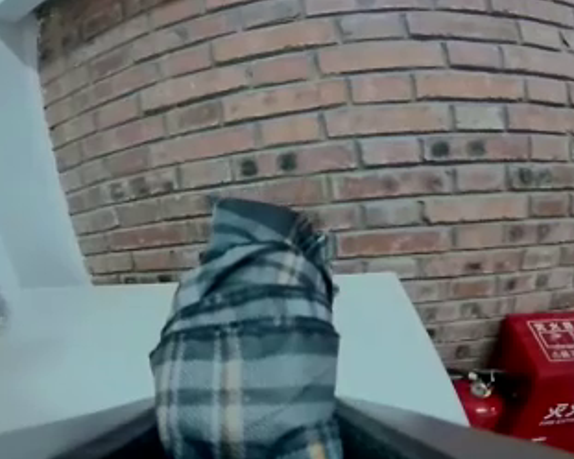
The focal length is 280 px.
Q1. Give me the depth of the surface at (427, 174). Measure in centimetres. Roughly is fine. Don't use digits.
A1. fifty-two centimetres

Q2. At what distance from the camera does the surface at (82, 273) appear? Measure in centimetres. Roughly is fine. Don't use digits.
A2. sixty-four centimetres

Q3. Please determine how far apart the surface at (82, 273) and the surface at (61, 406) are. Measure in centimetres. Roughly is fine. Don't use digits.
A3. fifty-nine centimetres

